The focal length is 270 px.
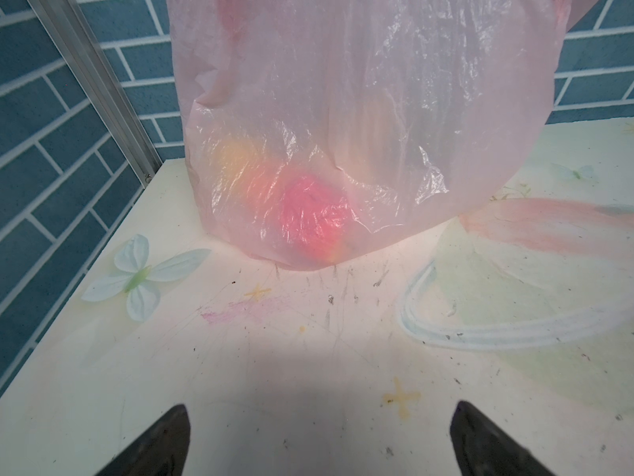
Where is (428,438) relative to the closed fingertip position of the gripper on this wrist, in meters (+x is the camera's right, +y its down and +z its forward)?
(0.067, 0.053, 0.060)

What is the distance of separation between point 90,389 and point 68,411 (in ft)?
0.054

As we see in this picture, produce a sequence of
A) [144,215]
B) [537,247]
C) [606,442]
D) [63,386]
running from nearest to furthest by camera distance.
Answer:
1. [606,442]
2. [63,386]
3. [537,247]
4. [144,215]

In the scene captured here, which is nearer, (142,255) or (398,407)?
(398,407)

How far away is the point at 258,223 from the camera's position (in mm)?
238

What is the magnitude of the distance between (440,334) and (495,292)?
62 millimetres

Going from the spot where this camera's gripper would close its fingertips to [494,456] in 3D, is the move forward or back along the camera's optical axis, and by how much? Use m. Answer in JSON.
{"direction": "back", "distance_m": 0.025}

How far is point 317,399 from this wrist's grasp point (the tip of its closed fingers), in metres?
0.092

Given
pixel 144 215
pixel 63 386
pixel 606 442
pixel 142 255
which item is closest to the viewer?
pixel 606 442

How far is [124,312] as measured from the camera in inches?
9.40

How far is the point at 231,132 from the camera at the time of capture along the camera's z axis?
221mm

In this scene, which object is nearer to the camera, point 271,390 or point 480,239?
point 271,390

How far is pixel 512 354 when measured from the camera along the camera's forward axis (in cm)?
17.8

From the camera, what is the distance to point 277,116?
0.682 ft

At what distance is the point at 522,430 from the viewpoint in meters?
0.148

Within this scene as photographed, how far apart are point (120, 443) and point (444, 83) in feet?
1.004

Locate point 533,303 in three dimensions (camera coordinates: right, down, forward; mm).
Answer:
(169, 48, 203)

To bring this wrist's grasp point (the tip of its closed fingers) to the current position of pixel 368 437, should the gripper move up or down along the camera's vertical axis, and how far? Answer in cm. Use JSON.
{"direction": "down", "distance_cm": 5.5}

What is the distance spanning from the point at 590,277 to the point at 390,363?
0.600 feet

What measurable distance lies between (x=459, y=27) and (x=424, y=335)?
18.7 centimetres

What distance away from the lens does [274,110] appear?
0.206 metres

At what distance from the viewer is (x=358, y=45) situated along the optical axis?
169 mm

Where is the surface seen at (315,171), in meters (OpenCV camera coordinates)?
(-0.001, -0.049, 0.220)

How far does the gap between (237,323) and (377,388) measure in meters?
0.120

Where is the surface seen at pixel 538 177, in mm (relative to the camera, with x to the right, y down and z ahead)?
(255, -64, 310)

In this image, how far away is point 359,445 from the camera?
15.1cm

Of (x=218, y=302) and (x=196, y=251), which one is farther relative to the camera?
(x=196, y=251)
